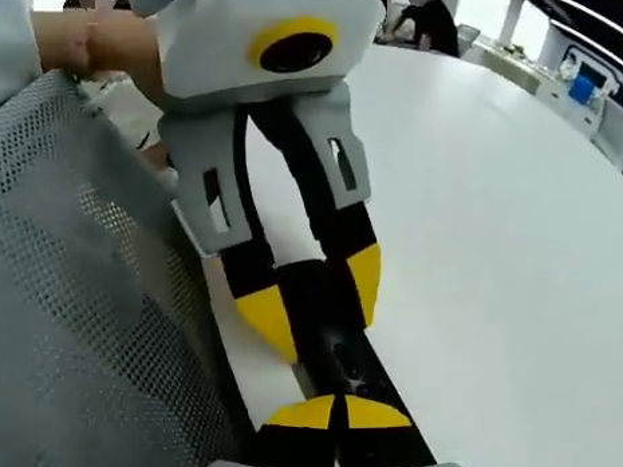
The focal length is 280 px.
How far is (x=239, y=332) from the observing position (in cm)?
15.4

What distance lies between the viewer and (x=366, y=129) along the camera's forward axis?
1.043 feet

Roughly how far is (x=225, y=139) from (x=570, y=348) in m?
0.281

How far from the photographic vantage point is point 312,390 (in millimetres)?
130

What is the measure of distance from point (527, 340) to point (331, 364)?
0.151 meters

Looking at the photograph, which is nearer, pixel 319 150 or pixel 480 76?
pixel 319 150

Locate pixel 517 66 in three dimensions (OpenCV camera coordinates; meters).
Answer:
(1.863, -1.651, 1.778)

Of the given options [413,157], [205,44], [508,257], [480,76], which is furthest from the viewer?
[480,76]

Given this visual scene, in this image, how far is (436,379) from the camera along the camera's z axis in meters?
0.138

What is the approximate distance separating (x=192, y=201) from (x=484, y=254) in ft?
0.705

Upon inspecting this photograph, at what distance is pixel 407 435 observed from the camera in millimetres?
65

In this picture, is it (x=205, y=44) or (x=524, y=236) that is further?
(x=524, y=236)

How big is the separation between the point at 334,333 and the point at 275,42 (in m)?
0.129

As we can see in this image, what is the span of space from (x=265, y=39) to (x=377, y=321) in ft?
0.509

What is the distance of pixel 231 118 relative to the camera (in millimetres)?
108

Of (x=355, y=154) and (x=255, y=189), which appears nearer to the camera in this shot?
(x=355, y=154)

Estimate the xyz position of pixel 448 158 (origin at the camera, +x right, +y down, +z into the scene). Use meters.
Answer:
(0.156, -0.090, 0.293)

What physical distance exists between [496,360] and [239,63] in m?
0.211

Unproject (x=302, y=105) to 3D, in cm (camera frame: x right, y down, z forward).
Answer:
(-0.5, -5.9, 12.1)

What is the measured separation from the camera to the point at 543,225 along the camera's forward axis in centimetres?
23.7

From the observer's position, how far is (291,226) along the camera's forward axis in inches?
8.23

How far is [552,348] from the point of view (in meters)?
0.146

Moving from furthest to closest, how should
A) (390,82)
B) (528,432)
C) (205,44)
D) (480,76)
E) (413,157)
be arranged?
(480,76)
(390,82)
(413,157)
(528,432)
(205,44)
